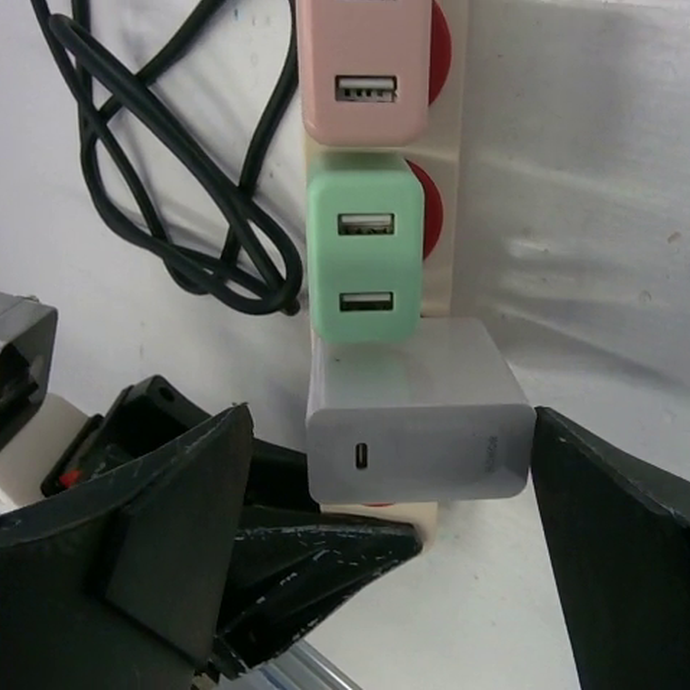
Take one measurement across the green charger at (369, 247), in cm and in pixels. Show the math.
Real size ≈ 2.6 cm
Opposite edges: (306, 247), (422, 247)
Size in pixels = 422 - 306 = 116 px
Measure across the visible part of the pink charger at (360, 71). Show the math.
Real size ≈ 2.7 cm
Opposite edges: (299, 73), (429, 69)
Size in pixels = √((429 - 299)² + (73 - 69)²) = 130 px
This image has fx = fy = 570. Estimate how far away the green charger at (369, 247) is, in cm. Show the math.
Depth = focal length · real size / size in pixels = 570 · 2.6 / 116 = 12.8 cm
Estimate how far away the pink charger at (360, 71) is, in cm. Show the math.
Depth = focal length · real size / size in pixels = 570 · 2.7 / 130 = 11.8 cm
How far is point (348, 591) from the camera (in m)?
0.220
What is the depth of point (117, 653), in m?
0.080
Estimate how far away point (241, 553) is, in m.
0.201
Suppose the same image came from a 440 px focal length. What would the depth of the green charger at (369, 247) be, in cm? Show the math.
Depth = focal length · real size / size in pixels = 440 · 2.6 / 116 = 9.9 cm
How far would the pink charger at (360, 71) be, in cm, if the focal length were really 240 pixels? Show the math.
Depth = focal length · real size / size in pixels = 240 · 2.7 / 130 = 5.0 cm
